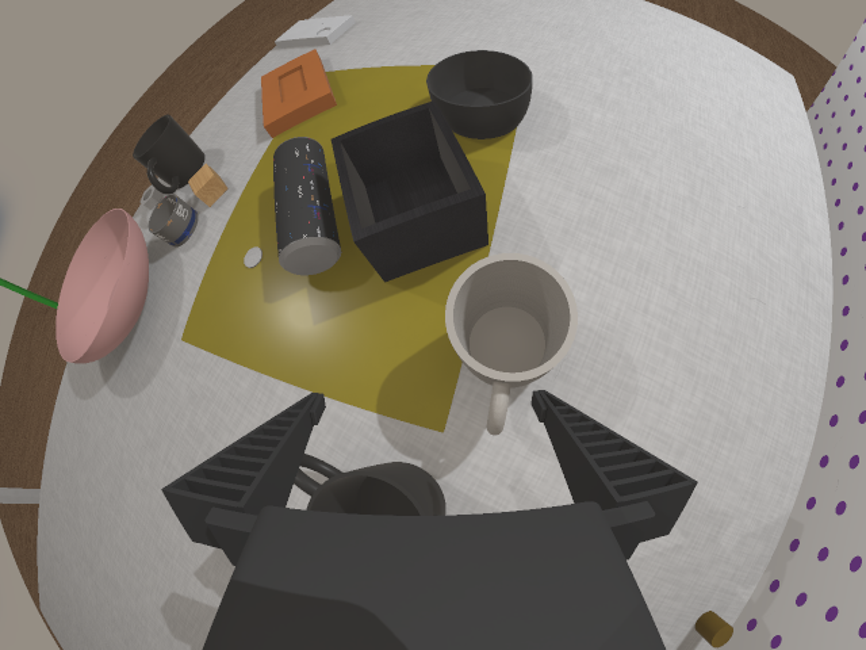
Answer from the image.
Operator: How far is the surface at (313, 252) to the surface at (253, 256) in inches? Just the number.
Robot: 4.0
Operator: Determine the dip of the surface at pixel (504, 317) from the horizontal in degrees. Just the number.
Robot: 0
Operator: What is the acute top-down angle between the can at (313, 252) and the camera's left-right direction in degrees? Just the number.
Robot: 73
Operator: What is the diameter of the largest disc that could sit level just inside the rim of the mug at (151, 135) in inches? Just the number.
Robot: 2.7
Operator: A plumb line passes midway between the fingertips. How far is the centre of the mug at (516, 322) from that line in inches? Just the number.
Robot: 2.4
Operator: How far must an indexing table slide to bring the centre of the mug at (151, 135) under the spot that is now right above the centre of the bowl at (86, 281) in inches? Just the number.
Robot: 8.1
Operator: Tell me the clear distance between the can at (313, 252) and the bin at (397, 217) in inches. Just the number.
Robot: 0.9
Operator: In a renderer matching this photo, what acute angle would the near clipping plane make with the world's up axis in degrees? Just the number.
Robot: 72
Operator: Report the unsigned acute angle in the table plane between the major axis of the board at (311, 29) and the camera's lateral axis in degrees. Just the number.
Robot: 27
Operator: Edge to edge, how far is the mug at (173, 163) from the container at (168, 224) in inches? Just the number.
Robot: 0.5
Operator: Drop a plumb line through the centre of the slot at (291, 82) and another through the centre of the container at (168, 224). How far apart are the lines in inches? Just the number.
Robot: 9.3
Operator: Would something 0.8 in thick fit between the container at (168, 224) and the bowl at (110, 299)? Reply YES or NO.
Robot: NO.
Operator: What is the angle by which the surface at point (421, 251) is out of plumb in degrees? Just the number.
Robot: 0
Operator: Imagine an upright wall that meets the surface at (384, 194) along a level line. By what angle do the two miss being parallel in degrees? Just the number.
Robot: 90
